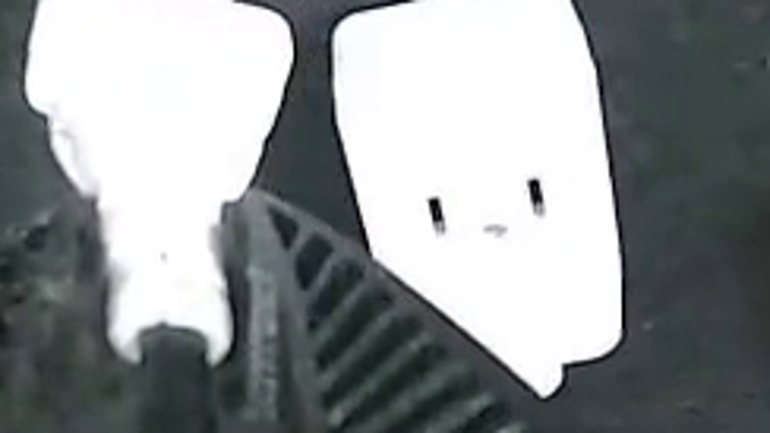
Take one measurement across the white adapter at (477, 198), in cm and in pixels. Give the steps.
Actual size: about 3.0 cm
Edge pixels: (362, 222), (609, 171)
Size in pixels = sqrt((609 - 362)^2 + (222 - 171)^2) = 252 px
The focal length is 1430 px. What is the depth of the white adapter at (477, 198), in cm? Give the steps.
Depth = focal length * actual size / size in pixels = 1430 * 3.0 / 252 = 17.0 cm
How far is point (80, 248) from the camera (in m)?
0.119
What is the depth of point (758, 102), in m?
0.185
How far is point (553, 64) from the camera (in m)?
0.162
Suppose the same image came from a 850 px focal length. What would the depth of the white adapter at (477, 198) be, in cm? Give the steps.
Depth = focal length * actual size / size in pixels = 850 * 3.0 / 252 = 10.1 cm
